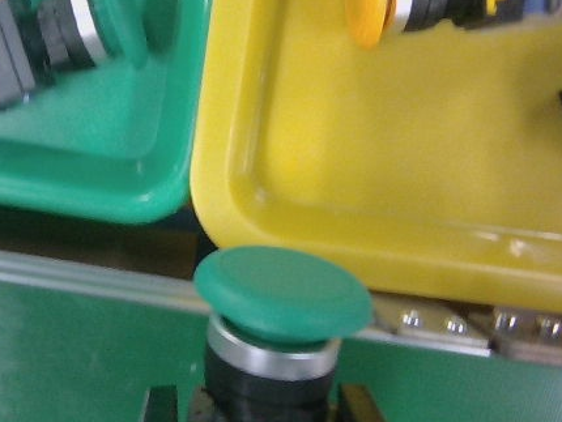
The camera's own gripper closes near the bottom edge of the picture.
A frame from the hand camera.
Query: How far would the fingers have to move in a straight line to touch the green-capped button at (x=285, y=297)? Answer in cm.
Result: 4.7
